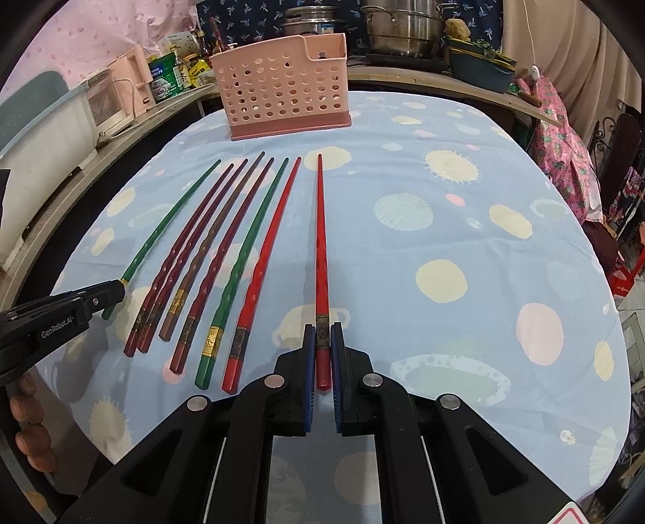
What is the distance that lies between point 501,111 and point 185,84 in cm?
116.8

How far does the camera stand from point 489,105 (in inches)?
19.30

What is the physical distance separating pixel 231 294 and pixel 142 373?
91mm

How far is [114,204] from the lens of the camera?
0.921ft

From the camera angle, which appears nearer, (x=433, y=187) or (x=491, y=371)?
(x=491, y=371)

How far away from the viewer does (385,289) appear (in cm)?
15.2

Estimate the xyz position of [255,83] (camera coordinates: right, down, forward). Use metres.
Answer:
(-0.092, -0.252, 0.258)

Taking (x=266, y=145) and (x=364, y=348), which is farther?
(x=266, y=145)

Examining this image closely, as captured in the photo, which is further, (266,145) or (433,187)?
(266,145)

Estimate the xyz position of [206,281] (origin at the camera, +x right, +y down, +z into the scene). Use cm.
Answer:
(-8.5, 0.8, 16.7)

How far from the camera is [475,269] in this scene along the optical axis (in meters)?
0.152

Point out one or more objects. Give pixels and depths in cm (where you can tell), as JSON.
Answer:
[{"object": "red chopstick", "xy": [321, 258], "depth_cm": 16.3}, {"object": "counter", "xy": [423, 81], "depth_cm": 45.8}, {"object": "pink appliance", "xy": [129, 81]}]

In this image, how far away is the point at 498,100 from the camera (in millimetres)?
425

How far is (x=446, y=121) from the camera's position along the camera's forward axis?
32.3 cm

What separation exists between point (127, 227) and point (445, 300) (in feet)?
1.104

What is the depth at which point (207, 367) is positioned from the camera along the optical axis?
12.8 centimetres

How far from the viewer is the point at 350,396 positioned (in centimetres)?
6.8

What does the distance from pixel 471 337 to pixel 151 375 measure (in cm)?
20.5
